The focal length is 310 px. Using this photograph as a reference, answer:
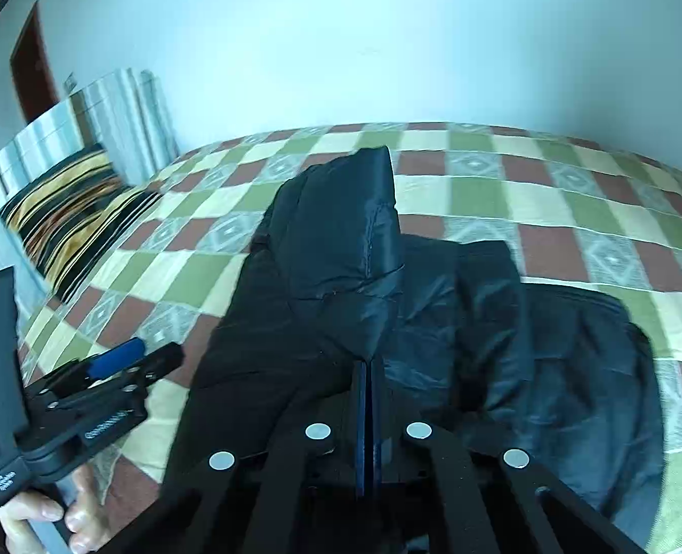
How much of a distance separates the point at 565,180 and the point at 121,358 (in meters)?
0.673

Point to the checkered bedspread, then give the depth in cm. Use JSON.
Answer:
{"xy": [592, 217], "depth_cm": 36.4}

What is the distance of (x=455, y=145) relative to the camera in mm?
571

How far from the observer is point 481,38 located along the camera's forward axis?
505 mm

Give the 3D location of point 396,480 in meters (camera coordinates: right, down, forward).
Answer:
(0.012, 0.048, 0.061)

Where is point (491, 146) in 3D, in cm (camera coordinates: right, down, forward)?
(30.4, -27.7, 54.9)

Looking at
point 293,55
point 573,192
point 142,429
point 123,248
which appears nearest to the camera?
point 142,429

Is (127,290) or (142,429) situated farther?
(127,290)

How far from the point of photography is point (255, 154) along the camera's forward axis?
75.1cm

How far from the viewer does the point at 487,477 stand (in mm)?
59

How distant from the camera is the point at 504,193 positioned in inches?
17.21

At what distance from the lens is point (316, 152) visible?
0.662 metres

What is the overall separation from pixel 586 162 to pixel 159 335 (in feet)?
2.735

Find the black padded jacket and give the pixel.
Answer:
[415, 308]

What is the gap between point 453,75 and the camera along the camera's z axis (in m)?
0.599

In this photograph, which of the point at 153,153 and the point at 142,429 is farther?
the point at 153,153

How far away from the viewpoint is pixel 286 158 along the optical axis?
0.677 metres

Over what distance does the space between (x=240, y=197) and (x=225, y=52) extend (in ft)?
1.860

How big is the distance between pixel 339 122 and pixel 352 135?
0.144 m
